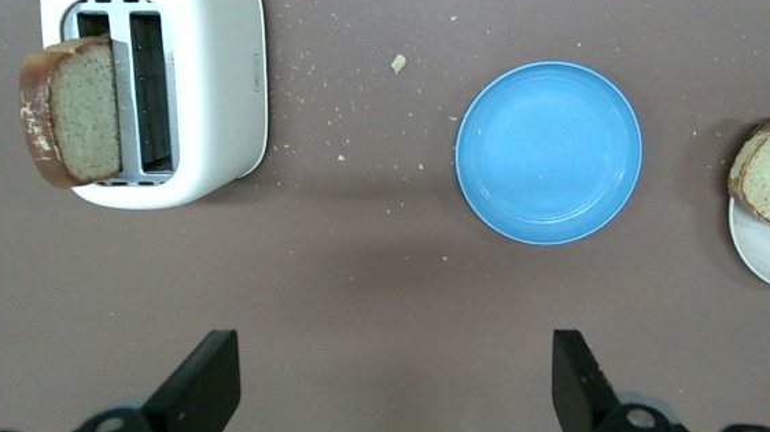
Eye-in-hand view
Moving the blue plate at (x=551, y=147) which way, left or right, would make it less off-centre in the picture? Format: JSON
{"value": "left"}

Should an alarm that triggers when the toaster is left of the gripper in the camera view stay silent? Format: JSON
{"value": "no"}

